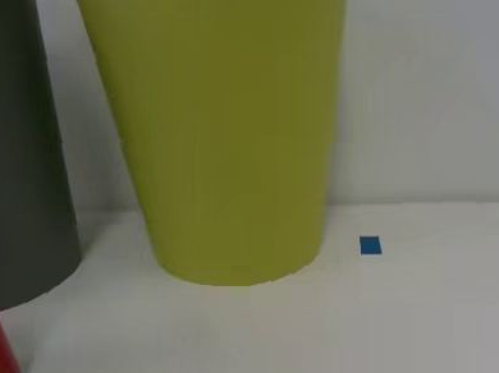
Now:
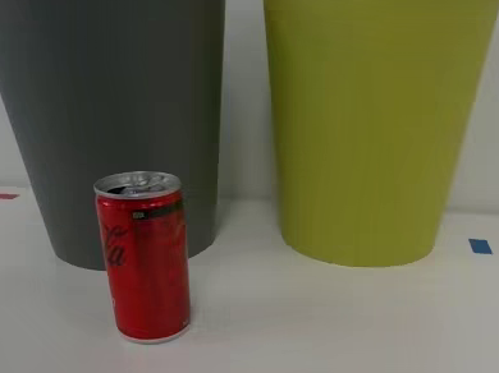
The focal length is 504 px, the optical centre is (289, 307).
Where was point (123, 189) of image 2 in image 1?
out of view
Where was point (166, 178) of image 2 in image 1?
out of view
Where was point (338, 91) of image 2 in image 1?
[164, 100]
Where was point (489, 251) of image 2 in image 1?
[378, 250]
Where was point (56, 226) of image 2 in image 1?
out of view
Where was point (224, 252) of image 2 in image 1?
[85, 282]
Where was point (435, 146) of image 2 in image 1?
[290, 150]
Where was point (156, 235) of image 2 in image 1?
out of view
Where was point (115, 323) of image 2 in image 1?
out of view
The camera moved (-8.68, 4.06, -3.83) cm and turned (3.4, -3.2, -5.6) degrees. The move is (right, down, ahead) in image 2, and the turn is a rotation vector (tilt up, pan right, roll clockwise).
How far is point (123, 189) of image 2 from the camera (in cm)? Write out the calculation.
Same point in image 1: out of view, so can't triangulate
Estimated depth: about 31.2 cm
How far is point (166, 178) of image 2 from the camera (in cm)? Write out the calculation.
Same point in image 1: out of view, so can't triangulate
Estimated depth: about 31.9 cm
